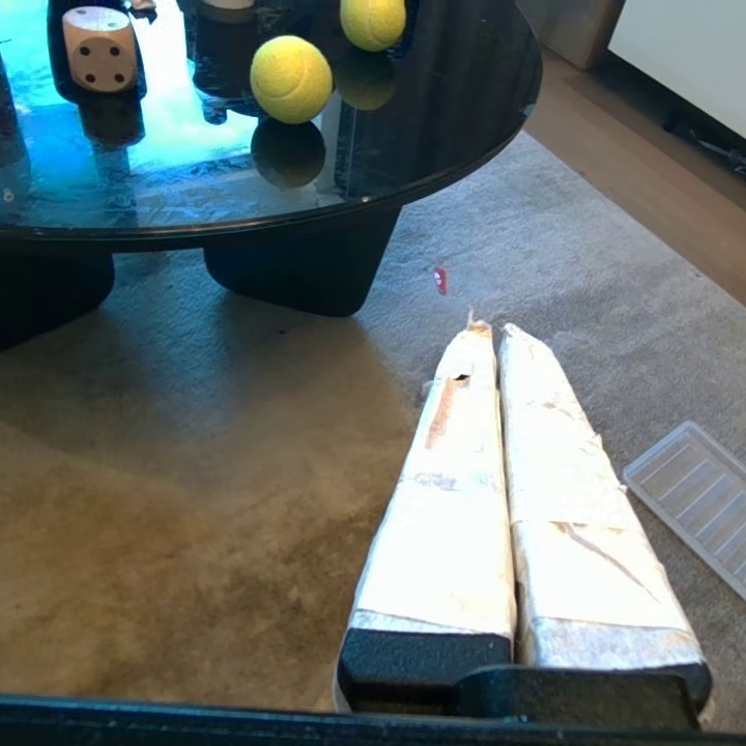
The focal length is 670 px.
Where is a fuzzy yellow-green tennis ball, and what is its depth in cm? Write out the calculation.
Pixel: (289, 65)
Opposite edges: (257, 100), (324, 58)
Size in the image = √((324 - 257)² + (100 - 58)²) = 79 px
Actual size ≈ 6.4 cm
Depth = focal length · actual size / size in the image = 670 · 6.4 / 79 = 54.3 cm
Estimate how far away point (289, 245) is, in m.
0.942
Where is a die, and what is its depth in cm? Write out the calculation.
Pixel: (110, 70)
Opposite edges: (67, 51), (136, 47)
Size in the image = √((136 - 67)² + (51 - 47)²) = 69 px
Actual size ≈ 5.1 cm
Depth = focal length · actual size / size in the image = 670 · 5.1 / 69 = 49.5 cm
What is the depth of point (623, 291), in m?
1.232
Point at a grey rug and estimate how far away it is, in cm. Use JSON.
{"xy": [78, 511], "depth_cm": 75.6}
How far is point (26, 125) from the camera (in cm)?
49.5
